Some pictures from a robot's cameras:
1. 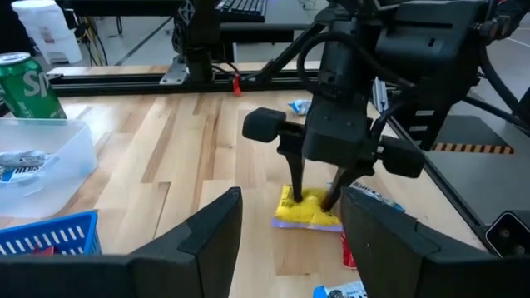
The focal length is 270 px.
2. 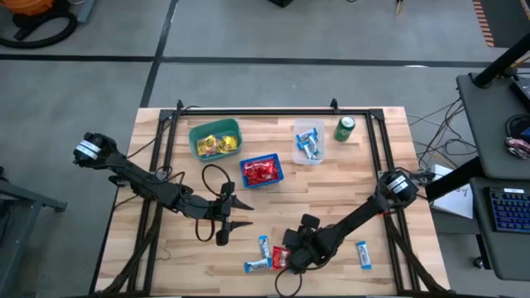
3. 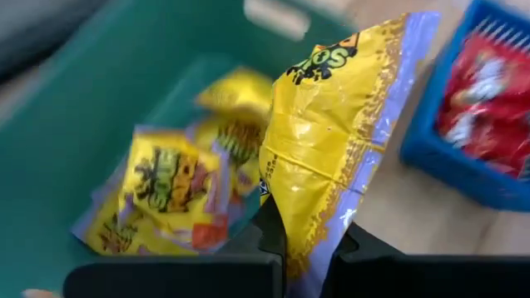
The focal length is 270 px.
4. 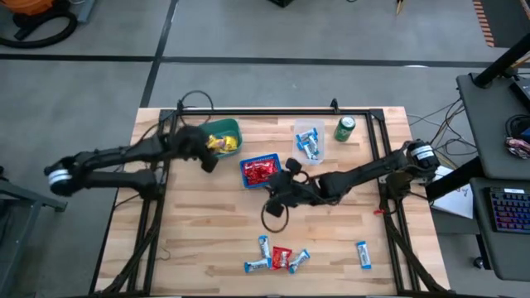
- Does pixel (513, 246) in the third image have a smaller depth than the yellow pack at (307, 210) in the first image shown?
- yes
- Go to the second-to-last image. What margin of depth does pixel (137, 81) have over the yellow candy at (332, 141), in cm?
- around 11.7 centimetres
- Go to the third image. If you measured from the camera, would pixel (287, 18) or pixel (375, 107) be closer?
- pixel (375, 107)
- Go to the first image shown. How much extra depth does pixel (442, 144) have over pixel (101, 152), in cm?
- around 144.1 centimetres
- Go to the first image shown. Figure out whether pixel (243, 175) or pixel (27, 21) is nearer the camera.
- pixel (243, 175)
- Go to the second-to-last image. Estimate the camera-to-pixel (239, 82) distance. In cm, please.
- around 19.4 centimetres
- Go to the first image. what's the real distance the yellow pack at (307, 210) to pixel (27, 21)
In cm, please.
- around 392.5 centimetres
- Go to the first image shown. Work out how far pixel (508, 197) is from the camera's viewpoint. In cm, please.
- around 149.3 centimetres
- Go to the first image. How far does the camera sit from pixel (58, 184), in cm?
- around 32.1 centimetres
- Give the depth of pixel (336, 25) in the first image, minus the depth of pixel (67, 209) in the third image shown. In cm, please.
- 7.5 centimetres
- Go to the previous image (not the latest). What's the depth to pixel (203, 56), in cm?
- around 22.6 centimetres
